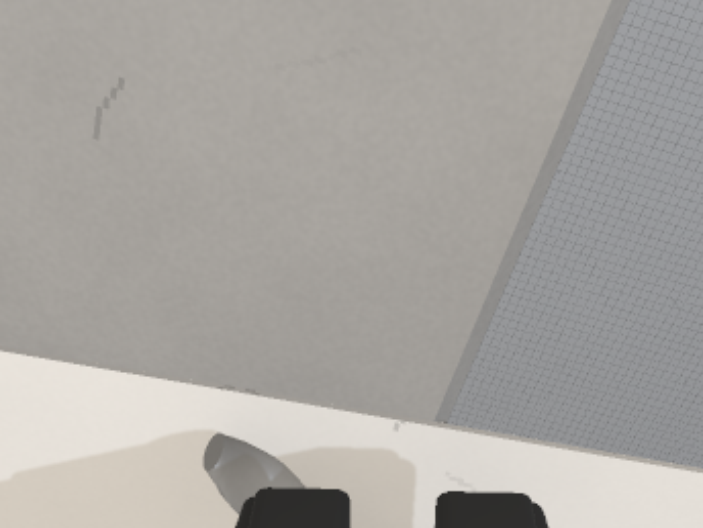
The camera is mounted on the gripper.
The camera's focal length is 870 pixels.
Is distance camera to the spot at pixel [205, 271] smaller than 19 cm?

yes

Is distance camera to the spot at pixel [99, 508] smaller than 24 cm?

yes

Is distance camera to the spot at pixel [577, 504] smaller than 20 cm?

yes

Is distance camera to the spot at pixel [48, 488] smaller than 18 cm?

yes

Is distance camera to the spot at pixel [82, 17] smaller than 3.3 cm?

no

